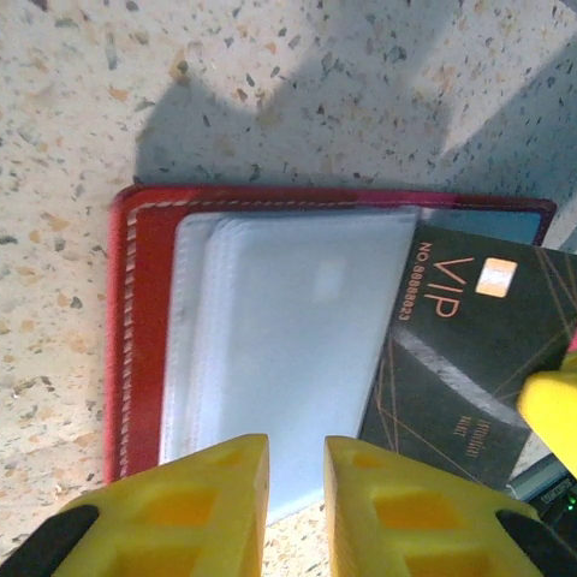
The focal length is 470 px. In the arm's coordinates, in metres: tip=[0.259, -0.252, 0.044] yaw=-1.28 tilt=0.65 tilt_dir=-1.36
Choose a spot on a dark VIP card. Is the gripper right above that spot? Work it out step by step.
Dark VIP card: pixel (470, 349)
Going straight down, the gripper lands at: (232, 390)
Error right in the image ≈ 0.070 m
Error up in the image ≈ -0.010 m (as if seen from straight overhead; perspective puts the point's pixel above the landing spot)
Image right, in the arm's axes = (cos(yaw), sin(yaw)) = (cos(-1.28), sin(-1.28)) = (0.287, -0.958)
Image up, in the arm's axes = (-sin(yaw), cos(yaw)) = (0.958, 0.287)
Move = error right × image right + error up × image up = 0.070 × (0.287, -0.958) + (-0.010) × (0.958, 0.287) = (0.011, -0.070) m
New position = tip + move = (0.259, -0.252) + (0.011, -0.070) = (0.270, -0.322) m
Distance to move = √(0.011² + (-0.070)²) = 0.071 m
Lined up (within 0.02 m)? 0.071 ≥ 0.02, so no
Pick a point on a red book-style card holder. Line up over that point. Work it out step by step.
Red book-style card holder: pixel (140, 337)
Going straight down, the gripper lands at: (232, 390)
Error right in the image ≈ -0.018 m
Error up in the image ≈ 0.021 m
Image right, in the arm's axes = (cos(yaw), sin(yaw)) = (cos(-1.28), sin(-1.28)) = (0.287, -0.958)
Image up, in the arm's axes = (-sin(yaw), cos(yaw)) = (0.958, 0.287)
Move = error right × image right + error up × image up = -0.018 × (0.287, -0.958) + 0.021 × (0.958, 0.287) = (0.015, 0.023) m
New position = tip + move = (0.259, -0.252) + (0.015, 0.023) = (0.274, -0.229) m
Distance to move = √(0.015² + 0.023²) = 0.027 m
Lined up before moving (within 0.02 m)? 0.027 ≥ 0.02, so no
